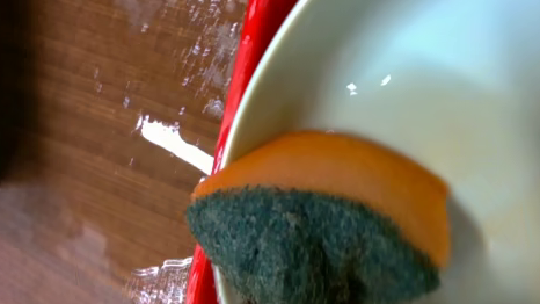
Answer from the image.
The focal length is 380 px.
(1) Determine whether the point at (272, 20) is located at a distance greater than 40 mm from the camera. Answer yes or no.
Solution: yes
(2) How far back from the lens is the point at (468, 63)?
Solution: The point at (468, 63) has a depth from the camera of 76 mm.
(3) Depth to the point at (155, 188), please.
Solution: The point at (155, 188) has a depth from the camera of 127 mm.
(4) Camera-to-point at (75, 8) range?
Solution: The point at (75, 8) sits 114 mm from the camera.
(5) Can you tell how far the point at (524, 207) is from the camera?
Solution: Along the camera's viewing axis, the point at (524, 207) is 81 mm out.
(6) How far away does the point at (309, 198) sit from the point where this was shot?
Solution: The point at (309, 198) sits 74 mm from the camera.
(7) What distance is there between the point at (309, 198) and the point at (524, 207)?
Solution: The distance separating the point at (309, 198) and the point at (524, 207) is roughly 51 mm.
